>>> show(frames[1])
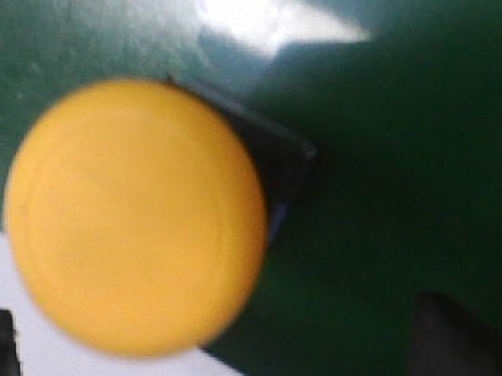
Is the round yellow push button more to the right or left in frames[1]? left
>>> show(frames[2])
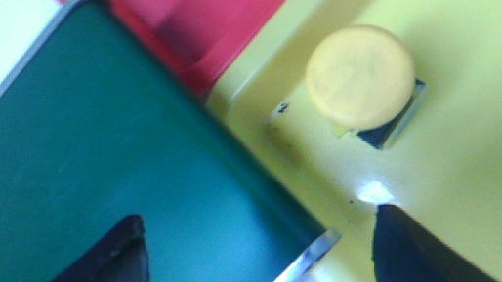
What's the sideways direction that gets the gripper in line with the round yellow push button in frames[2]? right
